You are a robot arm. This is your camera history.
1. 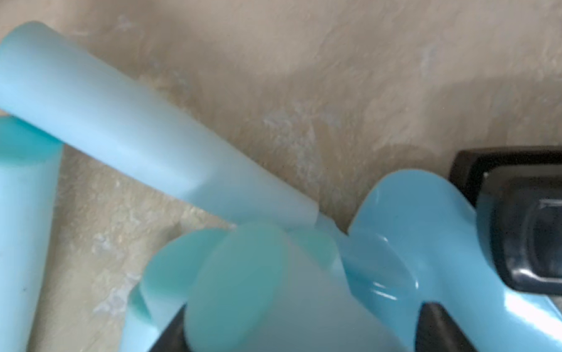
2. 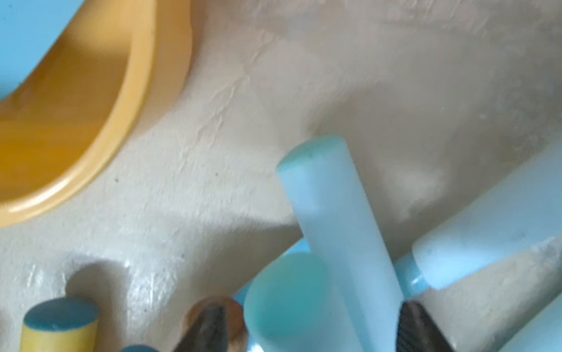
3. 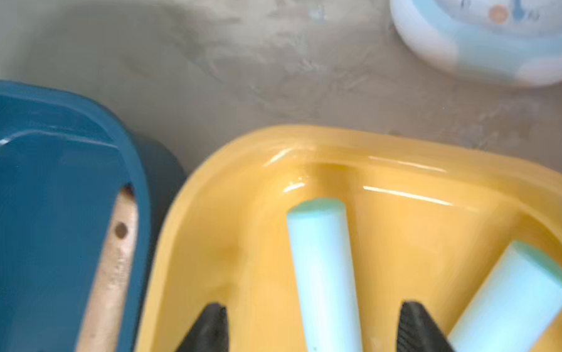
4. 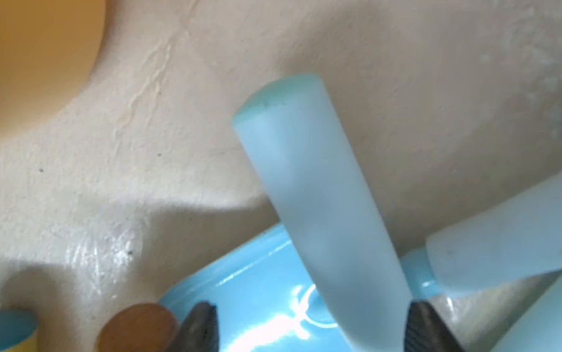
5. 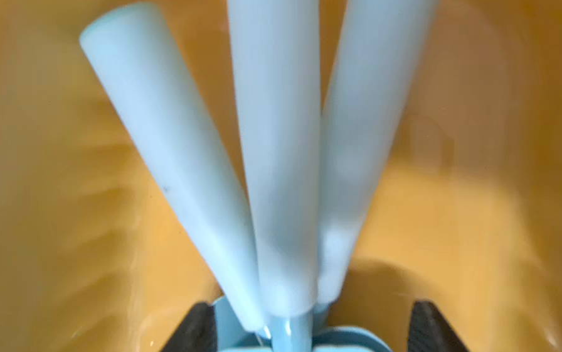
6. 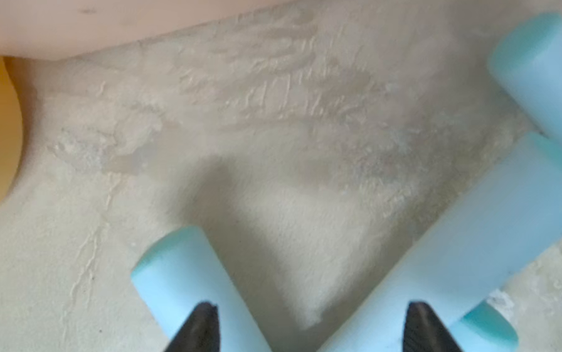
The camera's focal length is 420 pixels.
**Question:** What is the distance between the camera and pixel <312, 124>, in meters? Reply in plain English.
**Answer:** It's about 0.161 metres away.

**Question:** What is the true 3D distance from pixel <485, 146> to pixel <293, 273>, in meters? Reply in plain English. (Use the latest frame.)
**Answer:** Somewhere around 0.085 metres.

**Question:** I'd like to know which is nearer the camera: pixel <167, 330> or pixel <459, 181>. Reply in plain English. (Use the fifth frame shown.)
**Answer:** It looks like pixel <459, 181> is nearer.

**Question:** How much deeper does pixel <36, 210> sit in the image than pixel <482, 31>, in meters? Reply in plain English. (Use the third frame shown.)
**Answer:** By about 0.086 metres.

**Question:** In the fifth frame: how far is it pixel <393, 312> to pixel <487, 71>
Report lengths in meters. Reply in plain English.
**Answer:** Looks like 0.086 metres.

